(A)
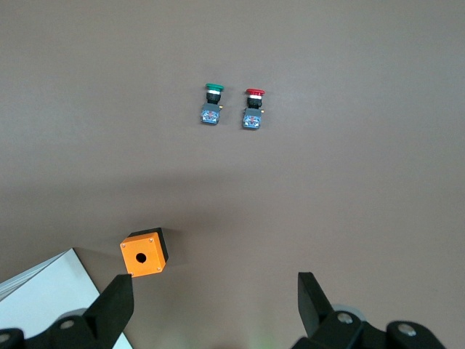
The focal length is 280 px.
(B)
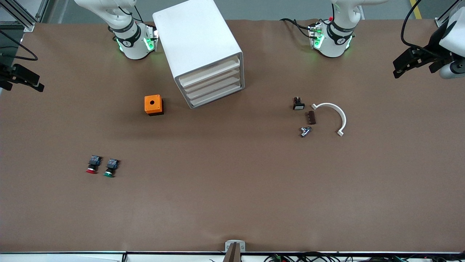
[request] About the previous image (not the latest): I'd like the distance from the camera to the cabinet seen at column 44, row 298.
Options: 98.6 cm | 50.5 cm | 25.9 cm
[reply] 50.5 cm
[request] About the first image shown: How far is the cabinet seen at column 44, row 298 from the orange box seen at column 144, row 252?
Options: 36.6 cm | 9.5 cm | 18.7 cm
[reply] 18.7 cm
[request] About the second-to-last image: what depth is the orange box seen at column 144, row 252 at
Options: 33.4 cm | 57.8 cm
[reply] 57.8 cm
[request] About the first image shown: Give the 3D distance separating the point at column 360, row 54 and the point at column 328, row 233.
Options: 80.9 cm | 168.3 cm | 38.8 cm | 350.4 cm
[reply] 38.8 cm
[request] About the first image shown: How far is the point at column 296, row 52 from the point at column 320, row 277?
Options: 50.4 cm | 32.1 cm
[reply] 50.4 cm
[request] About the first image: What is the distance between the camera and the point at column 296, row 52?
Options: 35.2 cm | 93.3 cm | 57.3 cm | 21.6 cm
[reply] 57.3 cm
